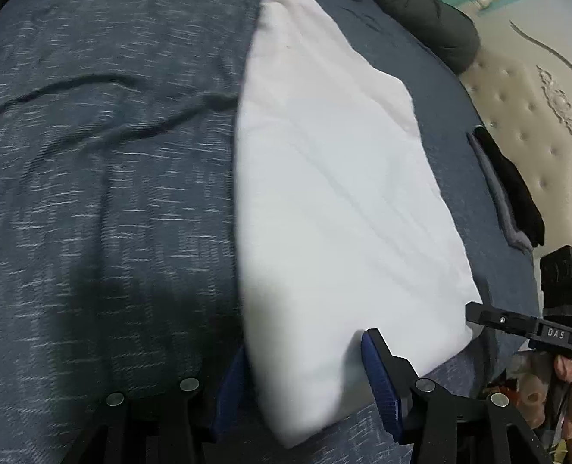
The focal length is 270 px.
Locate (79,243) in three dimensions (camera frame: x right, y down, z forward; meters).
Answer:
(-0.081, 0.002, 0.080)

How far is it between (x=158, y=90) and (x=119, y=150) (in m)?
0.051

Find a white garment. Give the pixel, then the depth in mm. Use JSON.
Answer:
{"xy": [332, 210], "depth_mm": 160}

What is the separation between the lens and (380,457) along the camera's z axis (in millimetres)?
120

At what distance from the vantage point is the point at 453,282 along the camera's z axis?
0.682 ft

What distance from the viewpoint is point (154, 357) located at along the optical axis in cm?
8.8

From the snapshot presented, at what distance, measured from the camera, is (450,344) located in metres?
0.174

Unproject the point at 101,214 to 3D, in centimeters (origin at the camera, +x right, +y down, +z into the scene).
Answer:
(-7.8, -0.9, 9.3)

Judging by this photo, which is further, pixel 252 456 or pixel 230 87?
pixel 230 87

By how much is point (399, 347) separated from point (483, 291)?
9.81 inches

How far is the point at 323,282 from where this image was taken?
136mm

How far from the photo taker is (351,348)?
12.3 centimetres

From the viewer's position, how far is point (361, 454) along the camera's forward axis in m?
0.115

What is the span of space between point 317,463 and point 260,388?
0.203 feet

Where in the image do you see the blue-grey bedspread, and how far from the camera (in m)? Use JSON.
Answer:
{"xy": [90, 184], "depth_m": 0.090}

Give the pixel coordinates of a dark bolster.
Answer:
[431, 17]

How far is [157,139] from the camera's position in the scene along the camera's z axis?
0.408ft

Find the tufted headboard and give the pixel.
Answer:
(564, 111)

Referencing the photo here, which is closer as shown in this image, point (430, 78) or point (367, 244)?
point (367, 244)

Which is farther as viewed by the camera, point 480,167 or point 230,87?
point 480,167

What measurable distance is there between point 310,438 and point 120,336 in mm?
105
